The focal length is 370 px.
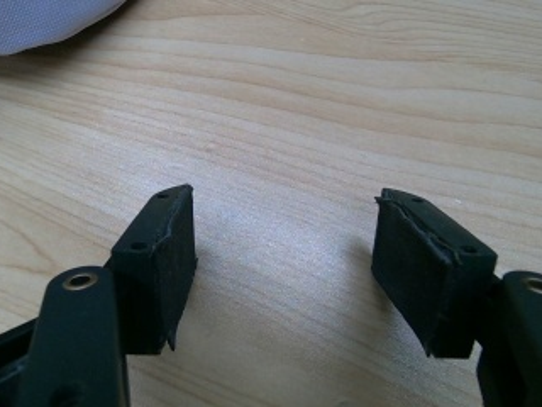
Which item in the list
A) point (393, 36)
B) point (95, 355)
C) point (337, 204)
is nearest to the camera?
point (95, 355)

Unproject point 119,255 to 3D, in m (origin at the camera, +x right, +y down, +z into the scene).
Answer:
(-0.026, 0.009, 0.061)

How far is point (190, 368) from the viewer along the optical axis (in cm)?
9.2

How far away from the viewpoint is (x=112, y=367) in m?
0.04

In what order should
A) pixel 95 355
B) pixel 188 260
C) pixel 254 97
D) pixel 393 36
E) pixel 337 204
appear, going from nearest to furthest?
pixel 95 355
pixel 188 260
pixel 337 204
pixel 254 97
pixel 393 36

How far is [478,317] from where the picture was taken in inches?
2.69

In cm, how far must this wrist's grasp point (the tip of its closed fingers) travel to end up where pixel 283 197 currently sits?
1.2

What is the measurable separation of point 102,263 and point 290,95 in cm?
8.8

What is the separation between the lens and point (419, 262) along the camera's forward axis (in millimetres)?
75

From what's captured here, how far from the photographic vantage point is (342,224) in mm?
114

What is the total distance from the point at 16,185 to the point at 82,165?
0.070ft

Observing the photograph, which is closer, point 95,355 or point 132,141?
point 95,355

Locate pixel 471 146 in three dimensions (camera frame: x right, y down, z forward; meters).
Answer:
(0.070, -0.020, 0.131)

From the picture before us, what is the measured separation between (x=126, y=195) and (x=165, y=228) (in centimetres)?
5.3

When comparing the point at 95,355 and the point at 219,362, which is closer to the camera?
the point at 95,355

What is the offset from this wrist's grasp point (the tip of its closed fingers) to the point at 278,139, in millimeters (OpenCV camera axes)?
(-1, -31, 16)

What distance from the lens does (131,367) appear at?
0.297 feet

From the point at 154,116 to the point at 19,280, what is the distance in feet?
0.23

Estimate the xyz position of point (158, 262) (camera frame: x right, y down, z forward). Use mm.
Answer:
(-19, 10, 62)

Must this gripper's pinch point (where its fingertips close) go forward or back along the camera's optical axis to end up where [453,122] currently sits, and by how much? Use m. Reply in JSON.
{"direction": "forward", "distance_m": 0.024}

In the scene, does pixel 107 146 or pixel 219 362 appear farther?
pixel 107 146

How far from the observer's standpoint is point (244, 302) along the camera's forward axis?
10.1cm

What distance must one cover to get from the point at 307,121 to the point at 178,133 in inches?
1.82

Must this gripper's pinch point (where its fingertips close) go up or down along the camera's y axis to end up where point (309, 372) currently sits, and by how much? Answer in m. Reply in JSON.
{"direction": "down", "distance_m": 0.034}

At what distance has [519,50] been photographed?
15.9 cm

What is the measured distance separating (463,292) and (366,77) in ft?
0.34

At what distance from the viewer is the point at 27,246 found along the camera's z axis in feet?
0.34
